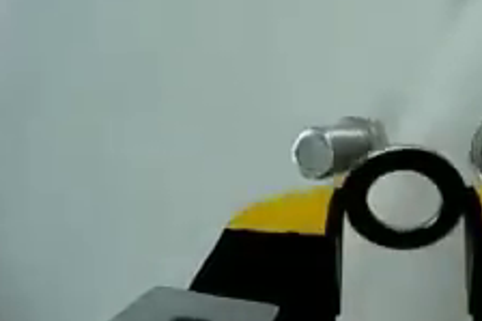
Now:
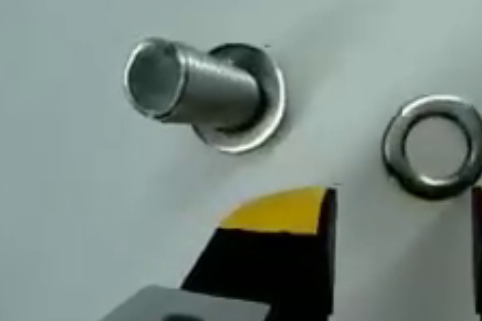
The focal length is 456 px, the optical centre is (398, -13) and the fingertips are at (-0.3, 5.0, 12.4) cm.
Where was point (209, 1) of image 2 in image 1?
[306, 85]
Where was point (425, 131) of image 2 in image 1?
out of view
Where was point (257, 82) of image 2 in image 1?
[363, 134]
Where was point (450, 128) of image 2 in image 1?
out of view
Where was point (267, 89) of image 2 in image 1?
[373, 139]
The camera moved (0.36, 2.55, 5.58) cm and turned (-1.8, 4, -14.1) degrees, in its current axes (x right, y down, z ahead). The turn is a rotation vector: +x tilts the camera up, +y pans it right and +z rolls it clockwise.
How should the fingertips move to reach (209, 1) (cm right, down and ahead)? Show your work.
Same point in image 1: (306, 85)
Lens distortion: too large to triangulate
Depth ≈ 16.6 cm
Right of the camera ≈ -7.3 cm
Down from the camera ≈ 0.5 cm
From the fingertips = (right, down, depth) − fingertips = (-7.3, 0.5, 16.6) − (-0.3, 5.0, 12.4) = (-7.0, -4.5, 4.2) cm
Between the fingers? no
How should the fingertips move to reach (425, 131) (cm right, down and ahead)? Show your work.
Same point in image 1: out of view, so can't triangulate
Depth ≈ 15.1 cm
Right of the camera = (x − centre x) × depth / focal length = (425 − 398) × 15.1 / 456 = 0.9 cm
Down from the camera = (y − centre y) × depth / focal length = (131 − (-13)) × 15.1 / 456 = 4.8 cm
From the fingertips = (right, down, depth) − fingertips = (0.9, 4.8, 15.1) − (-0.3, 5.0, 12.4) = (1.2, -0.2, 2.7) cm
Between the fingers? no
